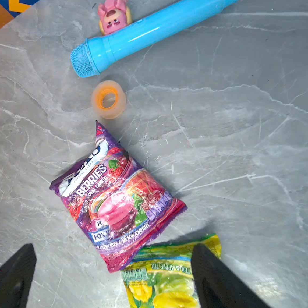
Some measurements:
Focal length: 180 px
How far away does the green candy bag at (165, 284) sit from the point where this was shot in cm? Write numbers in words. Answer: Twenty-three centimetres.
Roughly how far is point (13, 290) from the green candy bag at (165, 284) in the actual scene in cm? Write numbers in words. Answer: Twenty centimetres.
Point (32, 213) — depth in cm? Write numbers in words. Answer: Twenty-eight centimetres.
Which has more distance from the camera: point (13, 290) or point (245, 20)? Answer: Point (245, 20).
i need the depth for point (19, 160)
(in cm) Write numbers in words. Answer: Twenty-nine centimetres.
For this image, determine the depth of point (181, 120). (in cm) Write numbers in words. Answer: Twenty-seven centimetres.
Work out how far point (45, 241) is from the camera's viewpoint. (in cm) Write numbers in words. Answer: Twenty-seven centimetres.
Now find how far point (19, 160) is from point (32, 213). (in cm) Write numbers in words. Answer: Nine centimetres.
